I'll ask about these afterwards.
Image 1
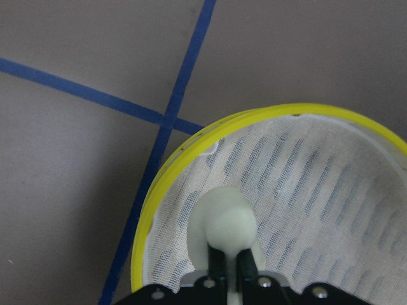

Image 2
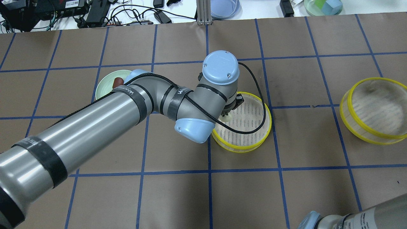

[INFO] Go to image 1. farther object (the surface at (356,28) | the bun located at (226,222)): surface at (356,28)
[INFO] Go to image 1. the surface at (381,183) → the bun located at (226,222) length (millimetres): 152
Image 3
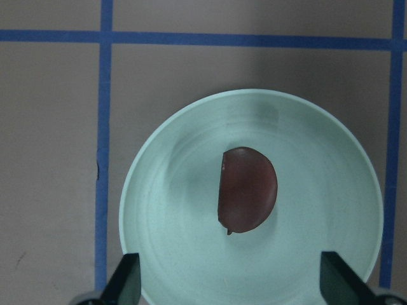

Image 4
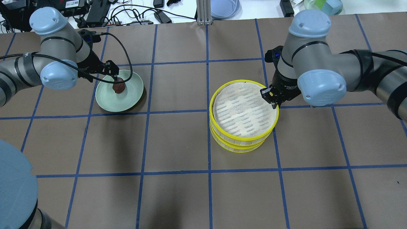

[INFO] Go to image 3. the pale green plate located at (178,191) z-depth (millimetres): 243
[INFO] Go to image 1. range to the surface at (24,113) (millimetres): 231
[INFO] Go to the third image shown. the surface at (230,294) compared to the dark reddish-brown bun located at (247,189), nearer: dark reddish-brown bun located at (247,189)
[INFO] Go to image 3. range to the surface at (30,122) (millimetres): 246
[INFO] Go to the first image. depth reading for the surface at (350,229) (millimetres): 236
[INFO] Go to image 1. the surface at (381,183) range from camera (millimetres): 231
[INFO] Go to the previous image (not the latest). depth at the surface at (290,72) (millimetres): 243
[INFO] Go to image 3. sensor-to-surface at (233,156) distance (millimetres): 210
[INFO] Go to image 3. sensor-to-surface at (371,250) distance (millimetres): 225
